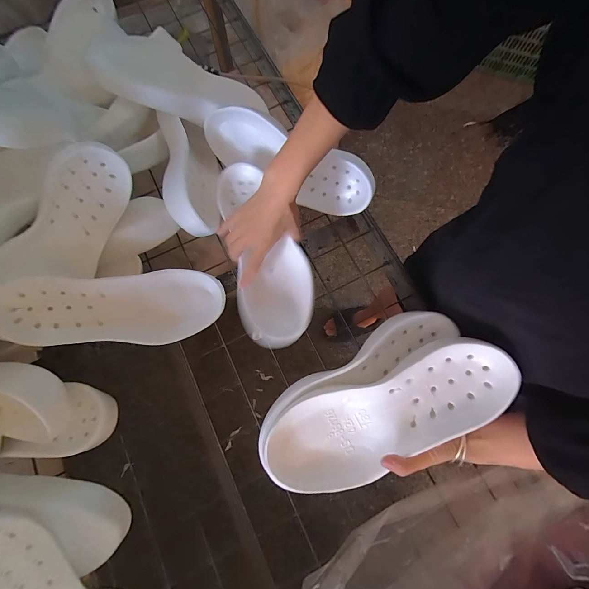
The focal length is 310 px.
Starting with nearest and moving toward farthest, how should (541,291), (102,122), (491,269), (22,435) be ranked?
(541,291) → (491,269) → (22,435) → (102,122)

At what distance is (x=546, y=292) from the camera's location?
23.0cm

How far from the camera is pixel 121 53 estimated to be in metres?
0.443

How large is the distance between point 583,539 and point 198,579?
525mm

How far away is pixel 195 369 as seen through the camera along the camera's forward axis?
1.175 m

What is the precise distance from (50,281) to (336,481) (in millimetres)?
474

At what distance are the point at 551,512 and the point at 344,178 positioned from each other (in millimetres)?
572

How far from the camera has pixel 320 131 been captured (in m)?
0.356

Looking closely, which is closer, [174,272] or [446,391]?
[446,391]

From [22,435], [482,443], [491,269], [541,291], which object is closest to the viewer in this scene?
[541,291]

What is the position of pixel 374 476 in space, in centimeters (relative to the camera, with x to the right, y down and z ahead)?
(9.7, 21.9, 37.1)

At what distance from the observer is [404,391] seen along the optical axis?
0.372 m

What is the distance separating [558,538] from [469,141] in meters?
1.560

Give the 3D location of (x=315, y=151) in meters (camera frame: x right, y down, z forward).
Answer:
(0.025, -0.173, 0.368)

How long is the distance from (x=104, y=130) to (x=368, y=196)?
0.442 metres

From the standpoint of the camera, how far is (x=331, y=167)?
50.7 cm

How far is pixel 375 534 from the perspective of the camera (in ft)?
1.410

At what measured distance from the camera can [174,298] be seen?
19.41 inches

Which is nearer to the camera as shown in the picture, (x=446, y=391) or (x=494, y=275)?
(x=494, y=275)

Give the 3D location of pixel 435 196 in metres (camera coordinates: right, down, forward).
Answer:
(0.660, -0.457, 1.415)

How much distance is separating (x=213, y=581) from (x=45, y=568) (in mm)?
207

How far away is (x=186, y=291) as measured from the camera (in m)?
0.498

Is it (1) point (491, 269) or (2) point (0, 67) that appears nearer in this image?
(1) point (491, 269)
